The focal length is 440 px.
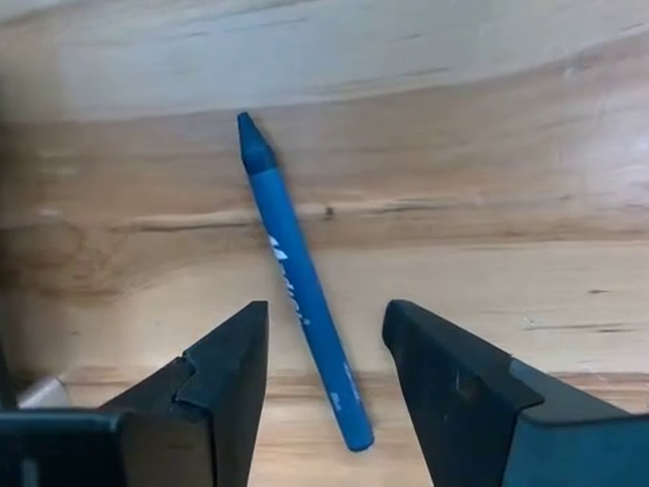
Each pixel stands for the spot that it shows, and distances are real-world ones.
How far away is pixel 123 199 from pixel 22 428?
0.089 meters

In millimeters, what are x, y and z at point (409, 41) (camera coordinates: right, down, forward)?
(17, -42, 92)

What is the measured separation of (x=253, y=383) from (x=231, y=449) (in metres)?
0.016

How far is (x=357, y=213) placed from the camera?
0.104 metres

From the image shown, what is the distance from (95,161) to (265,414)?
8.4 centimetres

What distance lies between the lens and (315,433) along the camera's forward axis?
0.403 feet

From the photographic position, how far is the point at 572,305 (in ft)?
0.331

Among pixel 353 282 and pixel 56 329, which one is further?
pixel 56 329

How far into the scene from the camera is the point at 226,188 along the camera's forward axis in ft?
0.353

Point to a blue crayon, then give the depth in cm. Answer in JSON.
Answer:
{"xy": [295, 277], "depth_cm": 10.5}

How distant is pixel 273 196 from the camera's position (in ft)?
0.331

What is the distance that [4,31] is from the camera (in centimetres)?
10.6

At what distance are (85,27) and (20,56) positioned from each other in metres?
0.021

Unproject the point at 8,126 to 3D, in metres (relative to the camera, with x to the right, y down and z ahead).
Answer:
(-0.086, -0.032, 0.113)

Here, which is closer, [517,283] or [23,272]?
[517,283]

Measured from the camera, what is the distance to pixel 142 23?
10.0cm

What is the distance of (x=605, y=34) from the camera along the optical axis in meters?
0.086

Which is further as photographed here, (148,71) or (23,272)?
(23,272)
